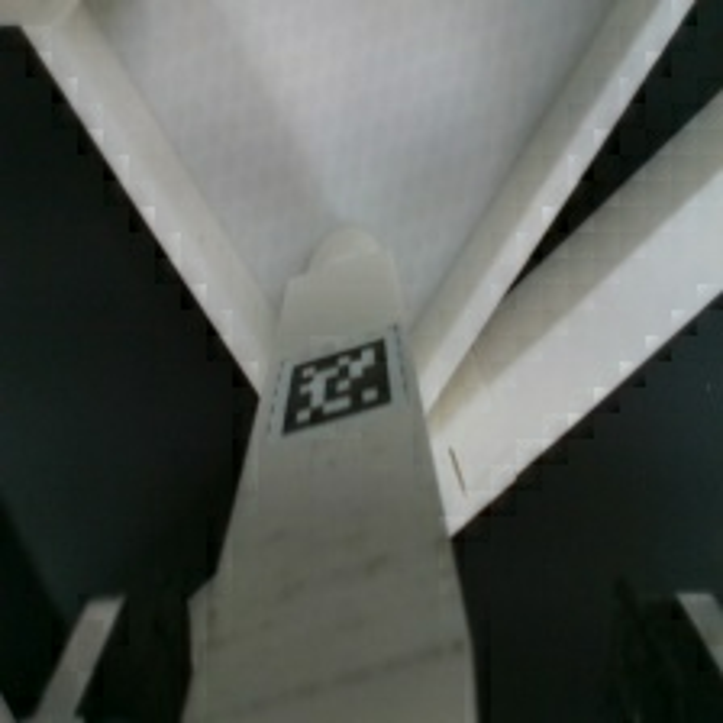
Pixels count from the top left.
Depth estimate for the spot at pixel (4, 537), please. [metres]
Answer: 0.195 m or so.
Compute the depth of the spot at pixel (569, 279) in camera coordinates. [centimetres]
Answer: Its depth is about 16.3 cm.
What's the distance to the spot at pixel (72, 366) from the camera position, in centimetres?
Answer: The depth is 18.3 cm.
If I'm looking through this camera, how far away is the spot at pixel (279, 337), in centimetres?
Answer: Looks like 12.9 cm.
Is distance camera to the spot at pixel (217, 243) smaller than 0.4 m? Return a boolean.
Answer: true
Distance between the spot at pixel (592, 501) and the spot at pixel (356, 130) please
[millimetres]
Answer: Close to 122 mm.
